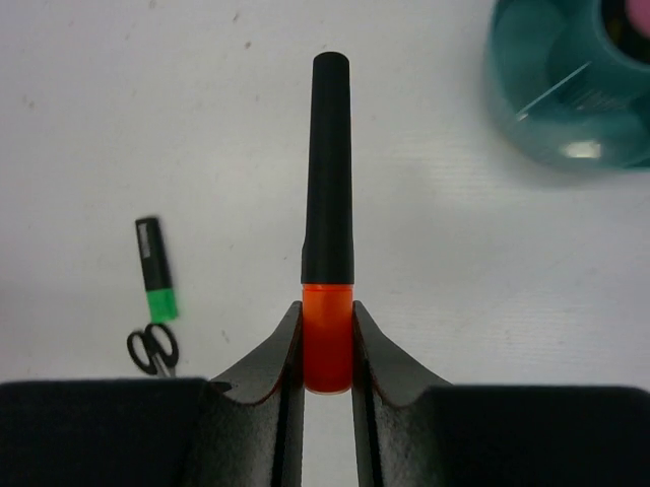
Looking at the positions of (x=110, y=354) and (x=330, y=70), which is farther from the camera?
(x=110, y=354)

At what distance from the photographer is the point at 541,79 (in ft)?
0.859

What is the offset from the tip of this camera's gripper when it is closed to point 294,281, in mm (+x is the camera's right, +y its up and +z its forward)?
(-34, -11, 217)

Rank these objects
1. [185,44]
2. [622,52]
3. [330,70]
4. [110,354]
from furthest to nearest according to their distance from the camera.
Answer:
[110,354] > [185,44] > [622,52] > [330,70]

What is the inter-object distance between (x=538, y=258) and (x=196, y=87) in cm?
33.2

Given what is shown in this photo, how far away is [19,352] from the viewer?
473mm

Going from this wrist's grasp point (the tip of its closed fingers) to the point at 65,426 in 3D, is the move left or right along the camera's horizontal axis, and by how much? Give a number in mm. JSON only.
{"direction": "left", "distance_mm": 20}

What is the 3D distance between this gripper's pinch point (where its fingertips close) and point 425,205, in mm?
201

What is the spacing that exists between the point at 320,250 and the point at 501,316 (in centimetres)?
25.3

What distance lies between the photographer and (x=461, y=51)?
0.305 m

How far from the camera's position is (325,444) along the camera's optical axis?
0.379 m

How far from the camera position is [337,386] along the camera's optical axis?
0.383ft

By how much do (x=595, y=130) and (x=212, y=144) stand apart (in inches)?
12.05

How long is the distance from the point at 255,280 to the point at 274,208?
0.232ft

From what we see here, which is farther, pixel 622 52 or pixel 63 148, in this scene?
pixel 63 148

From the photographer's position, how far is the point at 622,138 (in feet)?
0.837

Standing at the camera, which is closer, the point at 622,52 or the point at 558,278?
the point at 622,52

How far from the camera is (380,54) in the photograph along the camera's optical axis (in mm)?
321

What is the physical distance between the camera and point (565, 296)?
1.008ft

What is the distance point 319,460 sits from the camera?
1.256 ft

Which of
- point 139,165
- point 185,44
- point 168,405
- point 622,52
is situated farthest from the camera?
point 139,165

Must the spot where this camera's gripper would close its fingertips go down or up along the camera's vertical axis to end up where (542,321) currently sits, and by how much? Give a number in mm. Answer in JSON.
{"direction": "down", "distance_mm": 39}

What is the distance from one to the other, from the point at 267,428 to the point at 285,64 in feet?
1.143

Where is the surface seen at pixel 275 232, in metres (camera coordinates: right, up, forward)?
(-0.052, 0.015, 0.365)

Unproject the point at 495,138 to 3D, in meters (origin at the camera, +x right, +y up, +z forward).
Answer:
(0.125, 0.086, 0.306)

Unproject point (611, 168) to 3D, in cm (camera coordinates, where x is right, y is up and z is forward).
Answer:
(17.6, 5.1, 24.9)

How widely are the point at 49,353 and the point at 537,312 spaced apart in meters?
0.520
